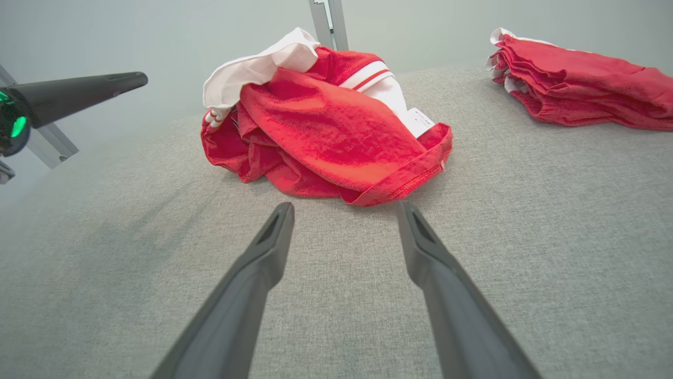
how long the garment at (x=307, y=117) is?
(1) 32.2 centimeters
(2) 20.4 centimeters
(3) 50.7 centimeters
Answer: 2
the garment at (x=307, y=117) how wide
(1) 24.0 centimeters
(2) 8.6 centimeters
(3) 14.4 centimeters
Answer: 3
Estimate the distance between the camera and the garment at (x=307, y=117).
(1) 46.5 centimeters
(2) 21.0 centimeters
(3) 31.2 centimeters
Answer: 2
